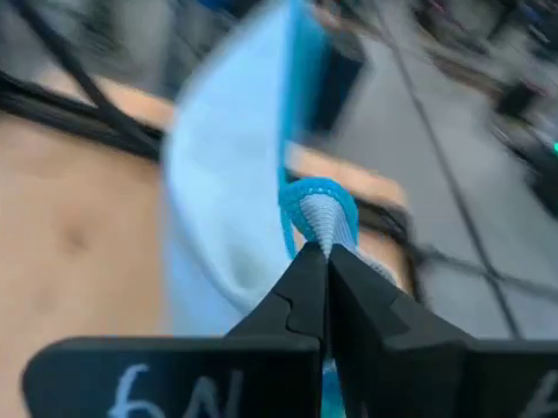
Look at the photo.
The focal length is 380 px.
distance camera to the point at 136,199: 23 in
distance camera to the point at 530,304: 82 in
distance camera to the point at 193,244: 6 in
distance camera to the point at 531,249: 98 in
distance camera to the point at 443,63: 177 in
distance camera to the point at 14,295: 17 in
